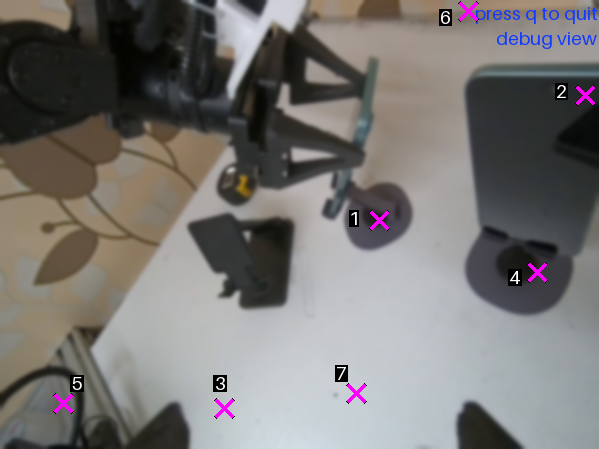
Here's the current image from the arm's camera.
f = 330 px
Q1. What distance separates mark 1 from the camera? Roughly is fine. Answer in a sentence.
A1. Judging by eye, mark 1 is 15 in from the camera.

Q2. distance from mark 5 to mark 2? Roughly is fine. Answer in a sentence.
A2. Mark 5 and mark 2 sit about 28 in from each other.

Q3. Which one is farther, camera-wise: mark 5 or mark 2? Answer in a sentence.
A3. Between mark 5 and mark 2, the greater distance from the camera belongs to mark 5.

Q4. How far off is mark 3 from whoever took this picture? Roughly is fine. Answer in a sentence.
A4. From the lens, mark 3 is about 15 in away.

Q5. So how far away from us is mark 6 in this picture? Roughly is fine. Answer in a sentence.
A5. The camera sees mark 6 at a depth of 19 in.

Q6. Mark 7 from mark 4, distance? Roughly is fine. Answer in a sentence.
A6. distance from mark 7 to mark 4 is roughly 8 in

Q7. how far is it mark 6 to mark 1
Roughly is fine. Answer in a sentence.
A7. Mark 6 and mark 1 sit about 14 in from each other.

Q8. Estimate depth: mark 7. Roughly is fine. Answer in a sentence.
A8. Relative to the camera, mark 7 sits at a depth of 12 in.

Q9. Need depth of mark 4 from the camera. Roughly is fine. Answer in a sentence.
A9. Judging by eye, mark 4 is 11 in from the camera.

